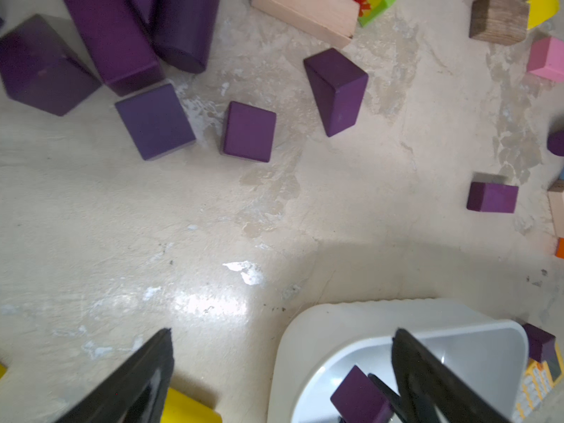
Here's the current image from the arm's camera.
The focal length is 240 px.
What is the depth value of the surface at (347, 81)? No need to be exact. Write numbers in words. -> one hundred sixty millimetres
Which is nearest the camera out of the surface at (386, 80) and the surface at (266, 107)? -> the surface at (266, 107)
Kindly provide the distance between the surface at (9, 397) and the surface at (114, 294). No need to be exact. Write numbers in words. -> eighty-three millimetres
depth from camera for the surface at (114, 294)
No need to be exact. Write numbers in words. -> one hundred sixty-two millimetres
What is the depth value of the surface at (307, 30)? No need to be exact. Write numbers in words. -> one hundred sixty-nine millimetres
Give me the range from the camera to the surface at (9, 397). No need to be exact. Write numbers in words. -> one hundred fifty-three millimetres
Tell me the distance from the camera to the surface at (489, 376). No need to be exact. Write numbers in words. -> two hundred forty-nine millimetres
